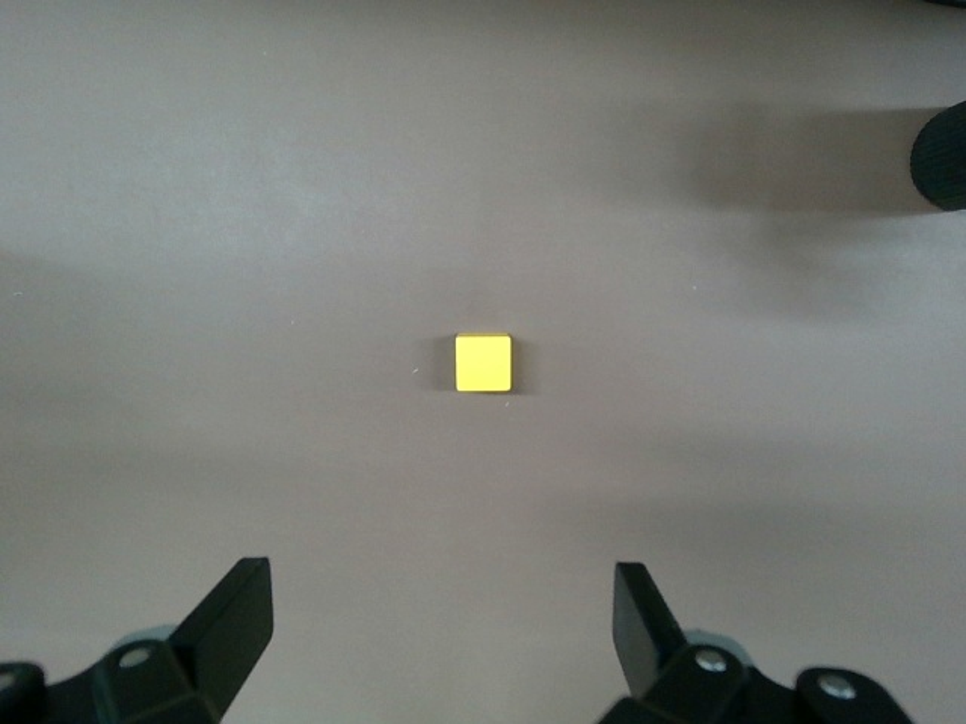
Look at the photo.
width (the yellow block at (485,355)): 4.9 cm
the black cylinder at (938,165) distance from the yellow block at (485,355): 44.0 cm
depth to the black cylinder at (938,165): 51.8 cm
